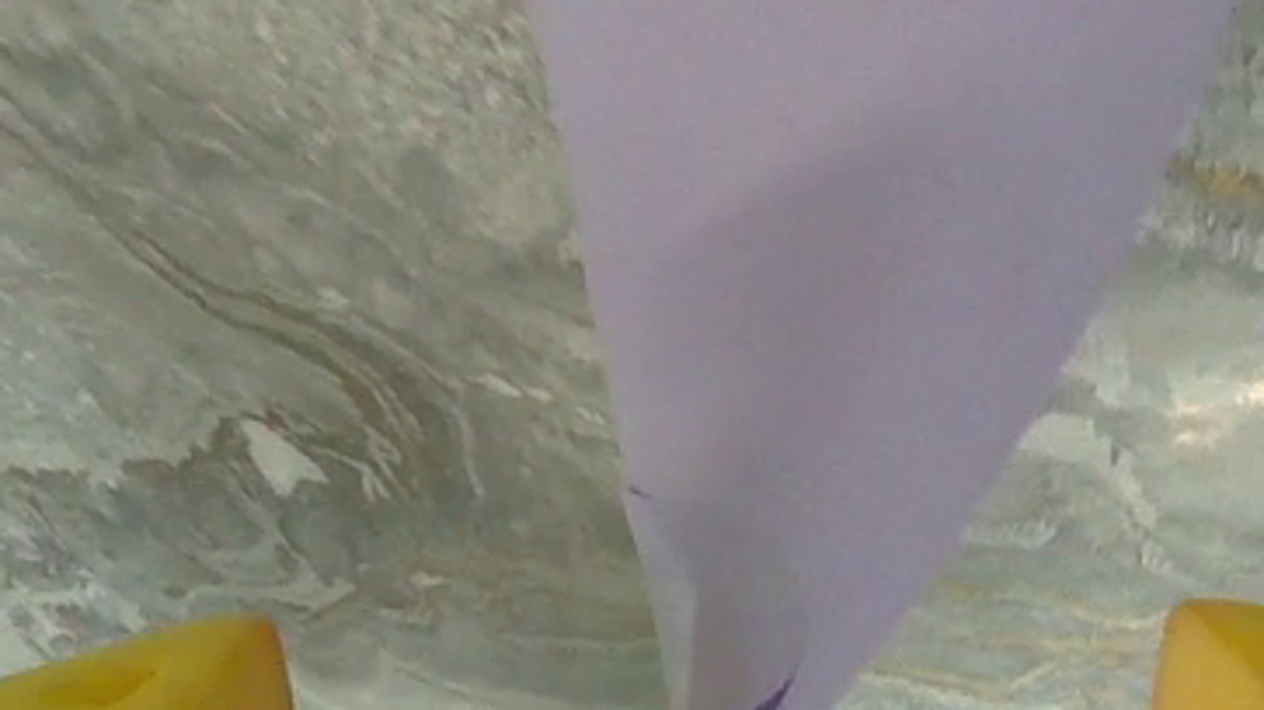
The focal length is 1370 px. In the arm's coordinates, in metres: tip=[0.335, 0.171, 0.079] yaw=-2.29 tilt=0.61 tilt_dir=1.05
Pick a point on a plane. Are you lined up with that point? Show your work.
Plane: pixel (882, 127)
Spot straight below the gripper: (1072, 235)
Gap right in the image: about -0.021 m
Gap up in the image: about 0.007 m
Image right, in the arm's axes = (cos(yaw), sin(yaw)) = (cos(-2.29), sin(-2.29)) = (-0.659, -0.752)
Image up, in the arm's axes = (-sin(yaw), cos(yaw)) = (0.752, -0.659)
Move = gap right * image right + gap up * image up = -0.021 * (-0.659, -0.752) + 0.007 * (0.752, -0.659) = (0.019, 0.011) m
New position = tip + move = (0.335, 0.171) + (0.019, 0.011) = (0.354, 0.182) m
Length of the move = sqrt(0.019^2 + 0.011^2) = 0.022 m
Lined up (within 0.02 m)? 0.022 >= 0.02, so no
